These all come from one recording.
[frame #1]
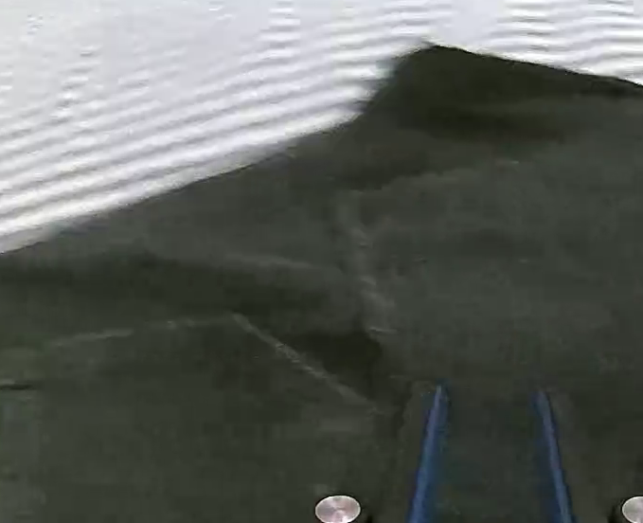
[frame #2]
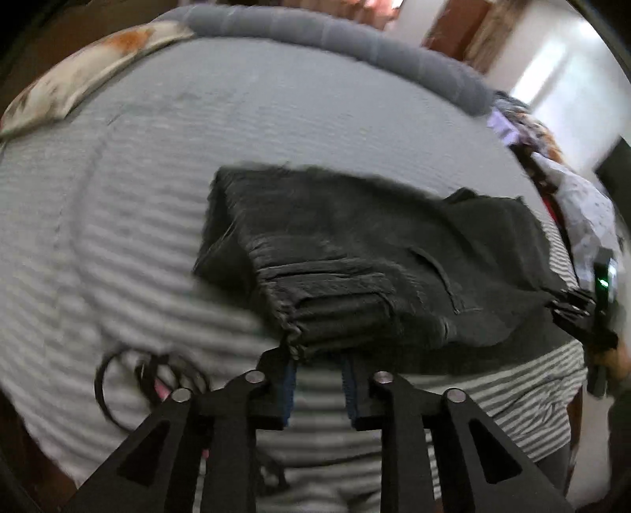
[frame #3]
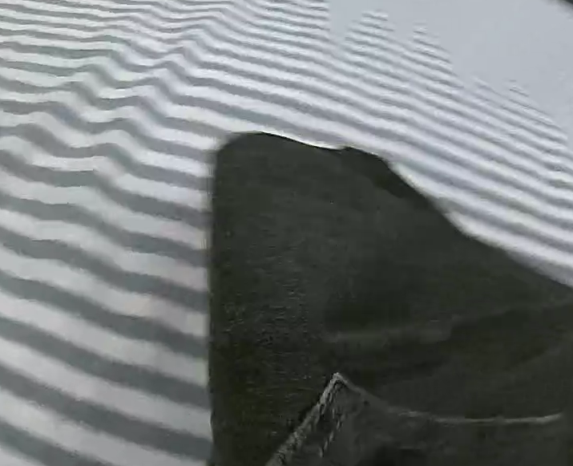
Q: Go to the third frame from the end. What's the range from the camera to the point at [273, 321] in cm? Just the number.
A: 21.3
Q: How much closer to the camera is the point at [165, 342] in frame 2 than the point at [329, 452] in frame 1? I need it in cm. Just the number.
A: 3.8
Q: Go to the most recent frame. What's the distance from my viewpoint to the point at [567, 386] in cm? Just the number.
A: 13.4
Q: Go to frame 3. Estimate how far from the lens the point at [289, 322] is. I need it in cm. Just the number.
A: 11.8
